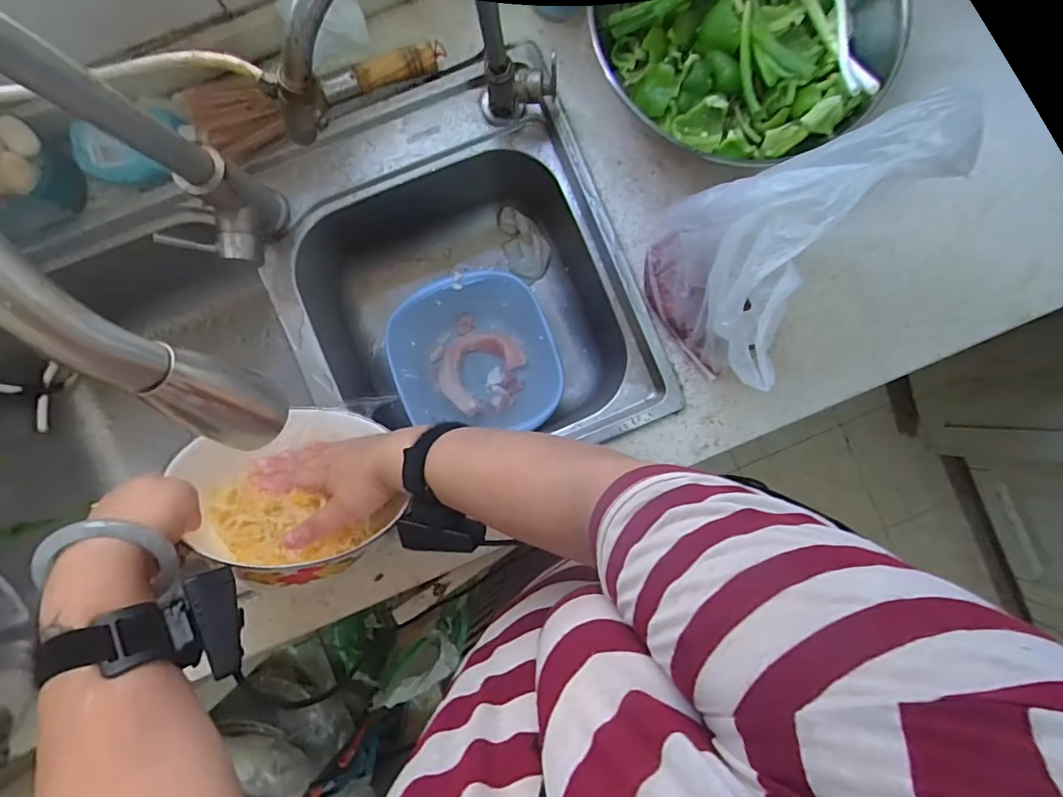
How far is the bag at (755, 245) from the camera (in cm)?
46.5
